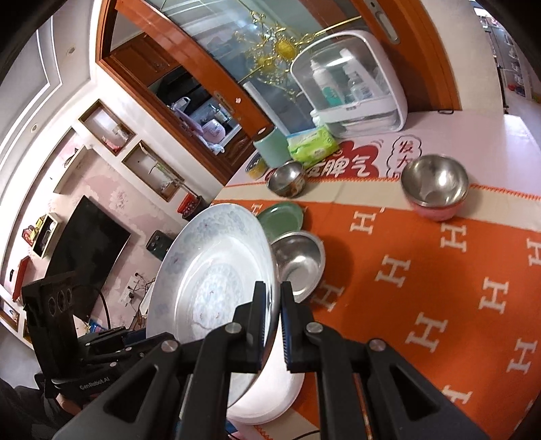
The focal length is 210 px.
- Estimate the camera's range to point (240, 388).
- 4.0 in
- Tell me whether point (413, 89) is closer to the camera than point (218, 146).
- yes
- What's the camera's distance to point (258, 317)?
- 3.5 in
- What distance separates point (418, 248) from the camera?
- 10.3 in
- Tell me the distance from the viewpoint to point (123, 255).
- 64.9 in
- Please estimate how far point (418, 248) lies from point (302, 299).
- 7.8 in
